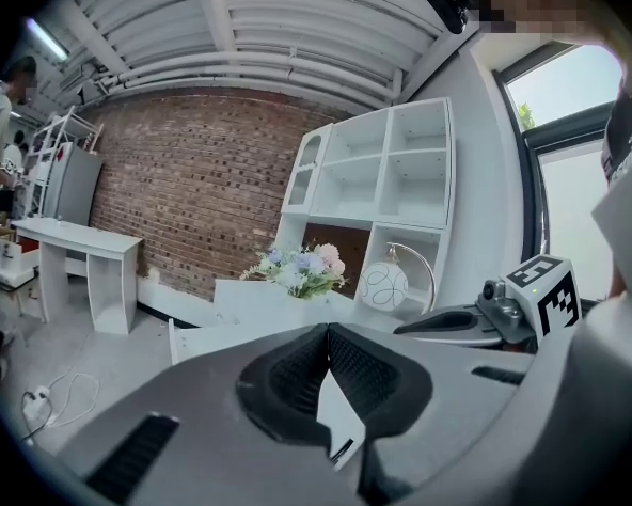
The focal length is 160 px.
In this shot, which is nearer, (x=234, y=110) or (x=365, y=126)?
(x=365, y=126)

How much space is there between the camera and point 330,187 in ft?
3.26

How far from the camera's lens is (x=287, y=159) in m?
1.33

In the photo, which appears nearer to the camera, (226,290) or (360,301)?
(360,301)

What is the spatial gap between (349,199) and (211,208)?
1174 mm

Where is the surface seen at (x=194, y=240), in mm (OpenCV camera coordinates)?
(-1092, -101, 1277)

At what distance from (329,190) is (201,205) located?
114.6 cm

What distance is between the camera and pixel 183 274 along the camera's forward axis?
1.29 metres

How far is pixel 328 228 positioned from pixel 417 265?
27.45 inches

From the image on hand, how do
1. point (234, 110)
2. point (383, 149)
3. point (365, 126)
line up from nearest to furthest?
point (383, 149) → point (365, 126) → point (234, 110)

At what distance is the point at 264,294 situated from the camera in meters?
0.93

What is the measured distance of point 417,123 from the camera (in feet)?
2.08

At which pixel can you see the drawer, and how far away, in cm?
[212,334], 54.2 cm

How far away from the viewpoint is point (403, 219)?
56.2cm

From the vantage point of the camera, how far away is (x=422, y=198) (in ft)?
2.31

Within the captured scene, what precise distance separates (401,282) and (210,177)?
164.1 centimetres

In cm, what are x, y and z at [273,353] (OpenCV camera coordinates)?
(-2.1, 4.9, 7.1)

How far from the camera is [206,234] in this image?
1.29 meters
